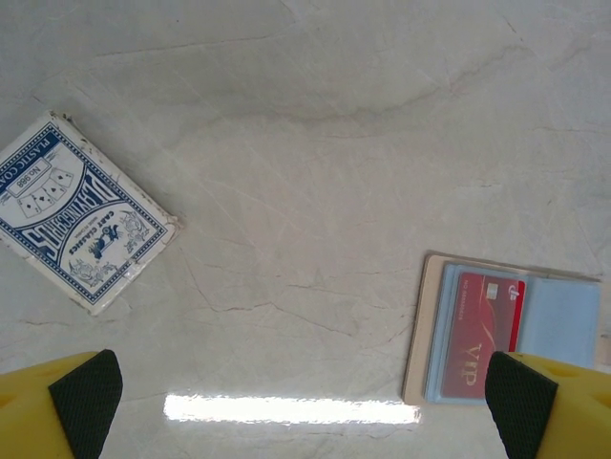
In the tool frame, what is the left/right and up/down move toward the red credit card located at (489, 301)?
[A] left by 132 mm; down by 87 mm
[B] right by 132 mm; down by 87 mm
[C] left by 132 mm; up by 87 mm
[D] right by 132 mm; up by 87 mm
B
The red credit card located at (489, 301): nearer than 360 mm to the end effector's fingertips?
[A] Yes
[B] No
A
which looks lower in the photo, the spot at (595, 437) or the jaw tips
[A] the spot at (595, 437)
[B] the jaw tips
A
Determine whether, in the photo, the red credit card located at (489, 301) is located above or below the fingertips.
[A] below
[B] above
B
